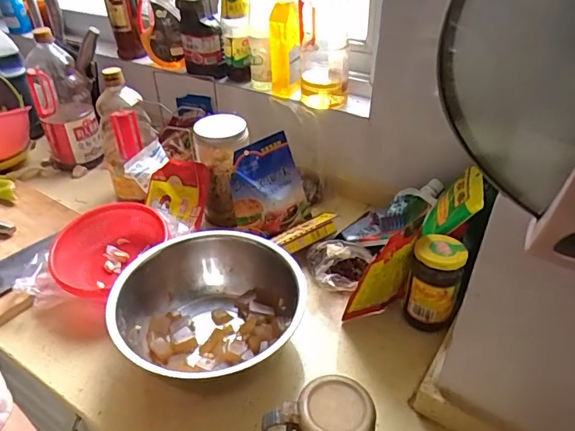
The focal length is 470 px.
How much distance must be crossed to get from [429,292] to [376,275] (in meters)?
0.069

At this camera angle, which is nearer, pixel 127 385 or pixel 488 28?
pixel 488 28

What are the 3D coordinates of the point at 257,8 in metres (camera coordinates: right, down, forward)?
(-0.051, -0.347, 0.784)

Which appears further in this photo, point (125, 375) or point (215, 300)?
point (215, 300)

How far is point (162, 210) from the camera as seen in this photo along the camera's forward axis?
0.782m

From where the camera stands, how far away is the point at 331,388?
0.480m

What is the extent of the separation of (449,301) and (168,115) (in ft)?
2.231

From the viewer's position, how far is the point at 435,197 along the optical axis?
28.67 inches

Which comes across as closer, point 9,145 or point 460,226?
point 460,226

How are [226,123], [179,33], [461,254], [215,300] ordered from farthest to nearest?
[179,33]
[226,123]
[215,300]
[461,254]

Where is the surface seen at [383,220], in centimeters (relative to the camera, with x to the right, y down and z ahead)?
(15.5, 0.8, 76.7)

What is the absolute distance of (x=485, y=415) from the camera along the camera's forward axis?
516mm

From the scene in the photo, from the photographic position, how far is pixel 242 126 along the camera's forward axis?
0.765 meters

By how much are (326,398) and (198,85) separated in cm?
69.1

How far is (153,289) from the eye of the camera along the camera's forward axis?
0.601 metres

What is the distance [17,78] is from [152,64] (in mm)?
283

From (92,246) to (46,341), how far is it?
0.157m

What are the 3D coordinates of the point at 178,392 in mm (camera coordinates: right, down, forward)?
(-138, 225, 591)

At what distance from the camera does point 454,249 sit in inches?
23.32

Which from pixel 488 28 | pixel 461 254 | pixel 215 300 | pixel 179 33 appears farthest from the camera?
pixel 179 33

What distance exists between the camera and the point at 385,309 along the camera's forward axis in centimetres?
68.2

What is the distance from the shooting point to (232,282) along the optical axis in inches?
27.57

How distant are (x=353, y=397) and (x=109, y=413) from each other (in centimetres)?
30.2
